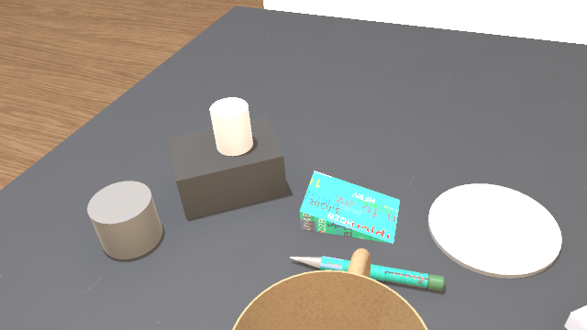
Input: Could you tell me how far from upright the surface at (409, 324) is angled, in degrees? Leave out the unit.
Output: 1
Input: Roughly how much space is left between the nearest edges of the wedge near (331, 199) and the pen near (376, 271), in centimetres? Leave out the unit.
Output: 3
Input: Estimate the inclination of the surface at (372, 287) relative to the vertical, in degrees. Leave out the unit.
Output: 1
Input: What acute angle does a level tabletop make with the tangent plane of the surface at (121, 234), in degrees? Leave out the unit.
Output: 90
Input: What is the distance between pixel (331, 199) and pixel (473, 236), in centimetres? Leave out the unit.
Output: 11
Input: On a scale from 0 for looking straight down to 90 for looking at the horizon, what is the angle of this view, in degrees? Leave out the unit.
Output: 51
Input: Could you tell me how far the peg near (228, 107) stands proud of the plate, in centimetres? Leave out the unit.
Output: 4
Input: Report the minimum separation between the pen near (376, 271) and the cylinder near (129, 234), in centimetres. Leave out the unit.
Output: 11
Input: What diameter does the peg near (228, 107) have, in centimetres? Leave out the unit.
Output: 3
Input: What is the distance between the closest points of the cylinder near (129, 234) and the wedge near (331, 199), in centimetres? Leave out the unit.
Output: 12
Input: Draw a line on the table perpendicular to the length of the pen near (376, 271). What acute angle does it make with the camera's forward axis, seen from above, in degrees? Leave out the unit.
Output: 15
